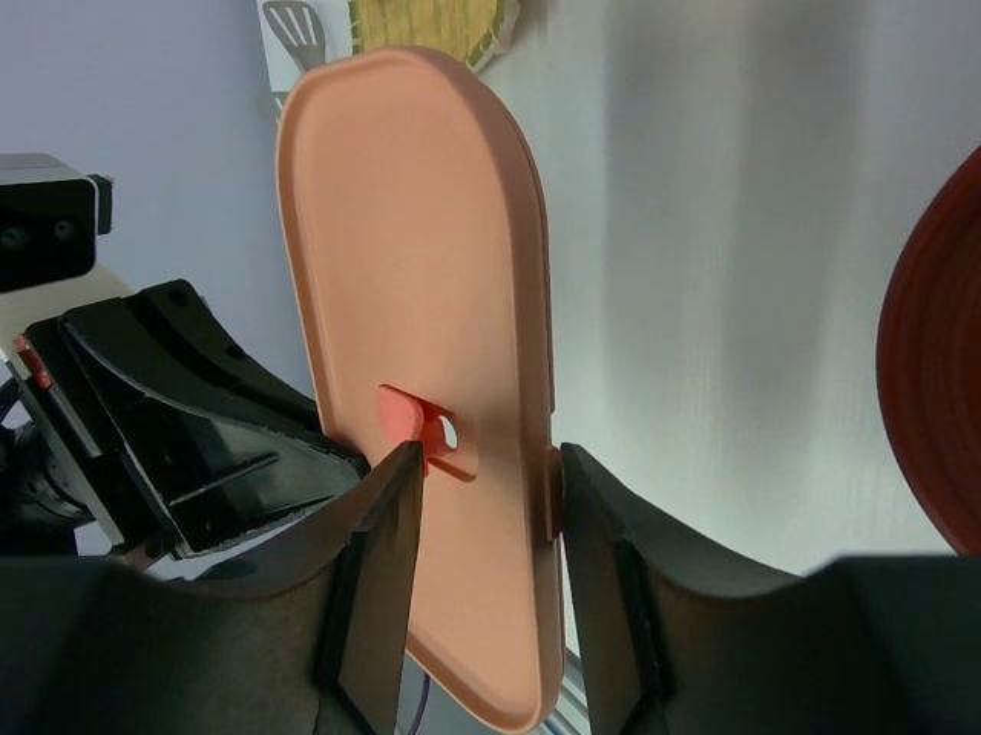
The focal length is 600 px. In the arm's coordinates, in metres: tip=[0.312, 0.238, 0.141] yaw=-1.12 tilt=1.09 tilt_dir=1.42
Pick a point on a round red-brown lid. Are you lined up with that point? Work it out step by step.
Round red-brown lid: at (928, 360)
Going straight down, the gripper lands at: (489, 452)
Error right in the picture ≈ 0.063 m
Error up in the picture ≈ 0.029 m
Picture right, in the arm's axes = (cos(yaw), sin(yaw)) = (cos(-1.12), sin(-1.12)) = (0.436, -0.900)
Picture up, in the arm's axes = (-sin(yaw), cos(yaw)) = (0.900, 0.436)
Move = error right * picture right + error up * picture up = 0.063 * (0.436, -0.900) + 0.029 * (0.900, 0.436) = (0.054, -0.044) m
Target = tip + move = (0.312, 0.238) + (0.054, -0.044) = (0.366, 0.194) m
Distance to move = sqrt(0.054^2 + (-0.044)^2) = 0.070 m
Lined up (within 0.02 m)? 0.070 >= 0.02, so no
